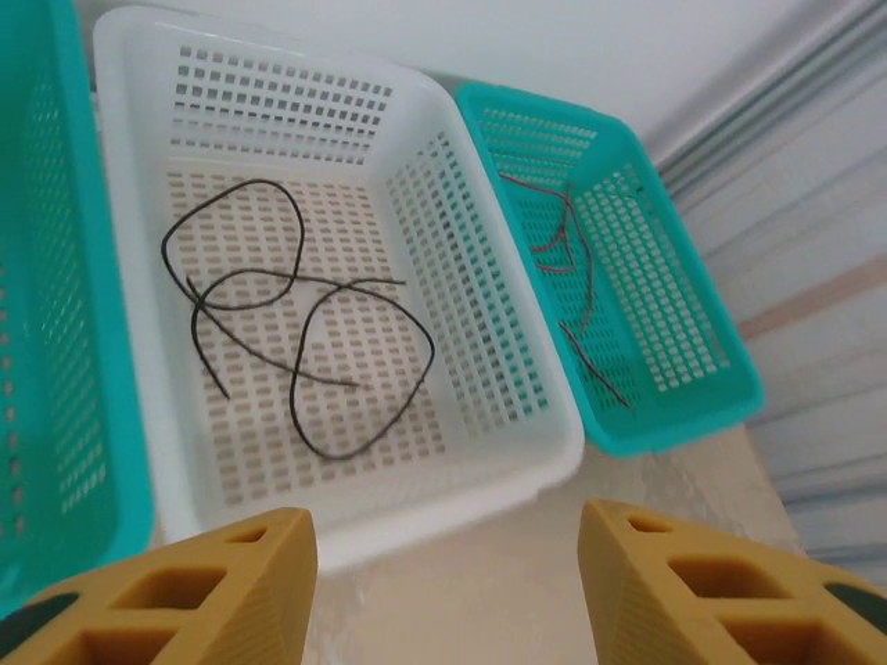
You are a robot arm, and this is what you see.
Q1. How far are the pincers' tips from the white basket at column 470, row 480?
A1. 25.0 centimeters

